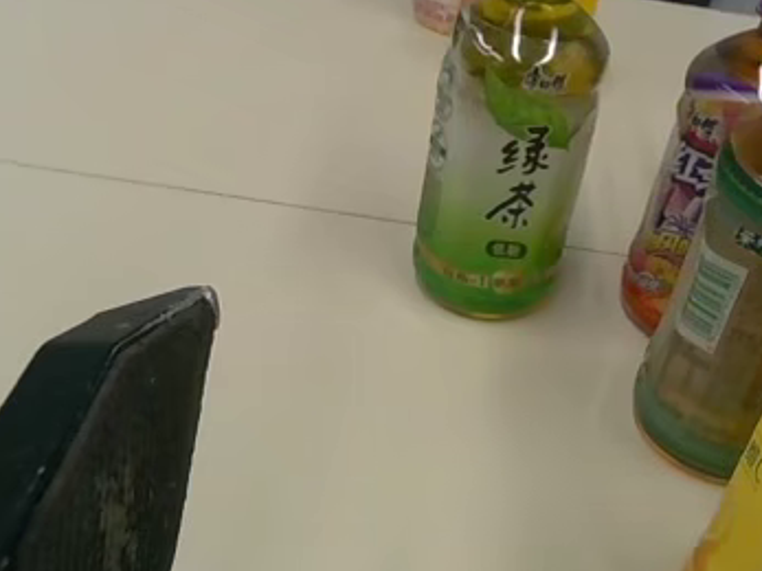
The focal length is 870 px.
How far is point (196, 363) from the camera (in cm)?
9.4
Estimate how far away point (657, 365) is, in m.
0.302
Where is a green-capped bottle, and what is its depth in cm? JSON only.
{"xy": [523, 64], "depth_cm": 29.7}
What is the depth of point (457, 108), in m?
0.319
